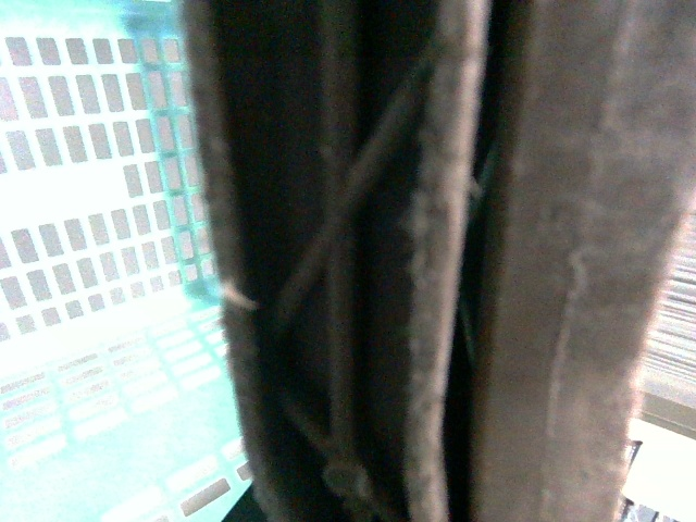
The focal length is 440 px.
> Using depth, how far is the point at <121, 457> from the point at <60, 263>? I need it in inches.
4.7 inches
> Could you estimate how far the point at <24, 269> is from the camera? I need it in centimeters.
24.5 centimeters
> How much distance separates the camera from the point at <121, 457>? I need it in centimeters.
21.6 centimeters
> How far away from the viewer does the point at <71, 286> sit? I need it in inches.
10.4 inches
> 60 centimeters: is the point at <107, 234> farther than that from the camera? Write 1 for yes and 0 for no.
0
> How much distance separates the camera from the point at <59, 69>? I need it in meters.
0.223 meters
